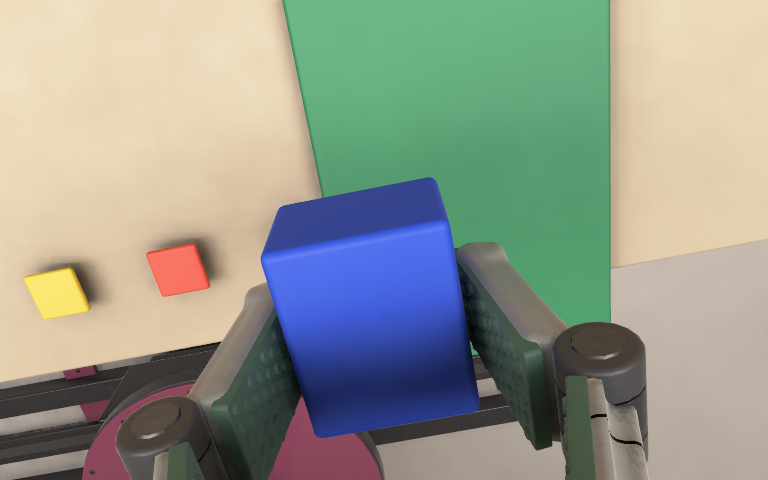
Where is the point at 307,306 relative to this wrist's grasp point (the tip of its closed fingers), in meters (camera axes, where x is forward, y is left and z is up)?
(-0.024, 0.016, 0.007)

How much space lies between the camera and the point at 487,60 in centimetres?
23.8

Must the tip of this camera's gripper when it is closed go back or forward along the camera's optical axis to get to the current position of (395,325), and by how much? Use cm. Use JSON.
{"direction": "back", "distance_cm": 2.2}

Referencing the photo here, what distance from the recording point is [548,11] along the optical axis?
0.759 ft

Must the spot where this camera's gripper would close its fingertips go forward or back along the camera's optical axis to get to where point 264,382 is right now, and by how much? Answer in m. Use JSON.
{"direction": "back", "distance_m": 0.022}

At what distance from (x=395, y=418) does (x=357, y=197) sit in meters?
0.052

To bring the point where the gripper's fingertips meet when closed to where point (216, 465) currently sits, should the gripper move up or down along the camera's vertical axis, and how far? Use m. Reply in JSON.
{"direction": "down", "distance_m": 0.023}

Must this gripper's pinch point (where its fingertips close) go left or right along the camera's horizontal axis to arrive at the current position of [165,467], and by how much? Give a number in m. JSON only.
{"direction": "left", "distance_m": 0.036}

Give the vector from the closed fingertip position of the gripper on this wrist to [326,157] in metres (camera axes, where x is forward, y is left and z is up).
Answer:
(0.095, 0.023, 0.054)

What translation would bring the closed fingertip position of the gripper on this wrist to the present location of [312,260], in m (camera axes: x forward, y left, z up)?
(-0.029, 0.014, 0.016)

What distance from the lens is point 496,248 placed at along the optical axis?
0.153m

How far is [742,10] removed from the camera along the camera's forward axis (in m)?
0.240

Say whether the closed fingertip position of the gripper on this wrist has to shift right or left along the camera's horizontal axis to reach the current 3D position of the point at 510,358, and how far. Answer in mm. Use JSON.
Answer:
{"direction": "right", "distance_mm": 25}

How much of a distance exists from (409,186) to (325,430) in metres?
0.061

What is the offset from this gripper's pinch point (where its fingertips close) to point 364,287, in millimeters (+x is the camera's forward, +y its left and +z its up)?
(-26, 4, 11)

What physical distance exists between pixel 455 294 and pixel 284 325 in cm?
3.7

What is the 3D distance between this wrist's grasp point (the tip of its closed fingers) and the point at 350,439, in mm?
827

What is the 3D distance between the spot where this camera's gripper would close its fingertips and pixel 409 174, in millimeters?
110

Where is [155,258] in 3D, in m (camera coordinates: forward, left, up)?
(0.265, 0.097, -0.008)

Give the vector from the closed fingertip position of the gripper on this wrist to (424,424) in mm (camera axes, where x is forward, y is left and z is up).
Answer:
(1048, -79, -335)
